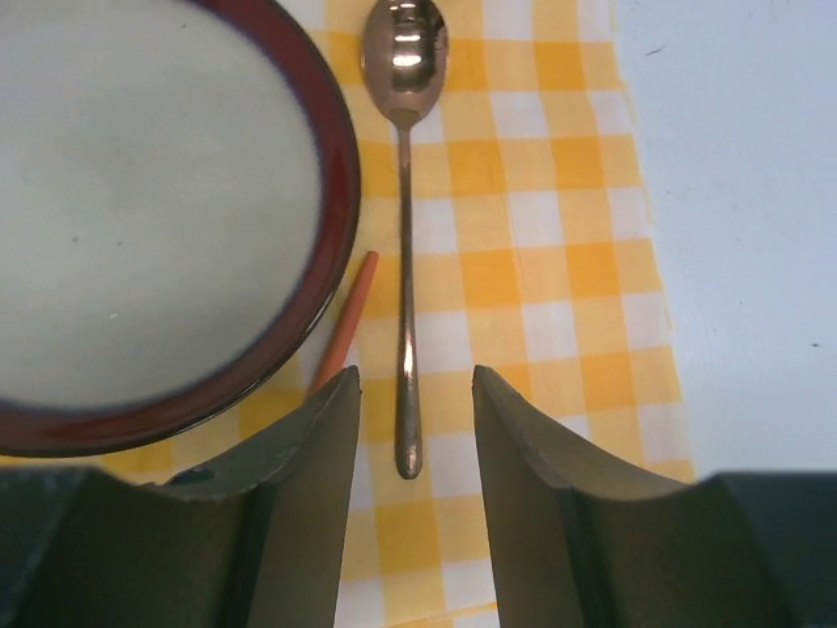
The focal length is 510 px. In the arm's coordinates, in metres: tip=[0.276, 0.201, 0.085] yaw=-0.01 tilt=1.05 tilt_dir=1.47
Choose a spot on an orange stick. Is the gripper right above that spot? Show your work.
Orange stick: at (335, 353)
Spot straight below the gripper: (391, 387)
Error right in the picture: about -0.023 m
Error up in the picture: about 0.013 m
Picture right, in the arm's axes = (cos(yaw), sin(yaw)) = (cos(-0.01), sin(-0.01)) = (1.000, -0.010)
Picture up, in the arm's axes = (-sin(yaw), cos(yaw)) = (0.010, 1.000)
Move = error right * picture right + error up * picture up = -0.023 * (1.000, -0.010) + 0.013 * (0.010, 1.000) = (-0.023, 0.013) m
Target = tip + move = (0.276, 0.201) + (-0.023, 0.013) = (0.253, 0.214) m
Distance to move = sqrt((-0.023)^2 + 0.013^2) = 0.026 m
Lined up (within 0.02 m)? 0.026 >= 0.02, so no
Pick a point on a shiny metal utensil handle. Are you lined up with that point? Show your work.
Shiny metal utensil handle: at (408, 412)
Spot straight below the gripper: (391, 387)
Error right in the picture: about 0.008 m
Error up in the picture: about -0.011 m
Picture right, in the arm's axes = (cos(yaw), sin(yaw)) = (cos(-0.01), sin(-0.01)) = (1.000, -0.010)
Picture up, in the arm's axes = (-sin(yaw), cos(yaw)) = (0.010, 1.000)
Move = error right * picture right + error up * picture up = 0.008 * (1.000, -0.010) + (-0.011) * (0.010, 1.000) = (0.008, -0.011) m
Target = tip + move = (0.276, 0.201) + (0.008, -0.011) = (0.284, 0.190) m
Distance to move = sqrt(0.008^2 + (-0.011)^2) = 0.014 m
Lined up (within 0.02 m)? 0.014 < 0.02, so yes
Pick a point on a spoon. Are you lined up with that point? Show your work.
Spoon: at (406, 35)
Spot straight below the gripper: (391, 387)
Error right in the picture: about 0.003 m
Error up in the picture: about 0.144 m
Picture right, in the arm's axes = (cos(yaw), sin(yaw)) = (cos(-0.01), sin(-0.01)) = (1.000, -0.010)
Picture up, in the arm's axes = (-sin(yaw), cos(yaw)) = (0.010, 1.000)
Move = error right * picture right + error up * picture up = 0.003 * (1.000, -0.010) + 0.144 * (0.010, 1.000) = (0.004, 0.144) m
Target = tip + move = (0.276, 0.201) + (0.004, 0.144) = (0.280, 0.345) m
Distance to move = sqrt(0.004^2 + 0.144^2) = 0.144 m
Lined up (within 0.02 m)? 0.144 >= 0.02, so no
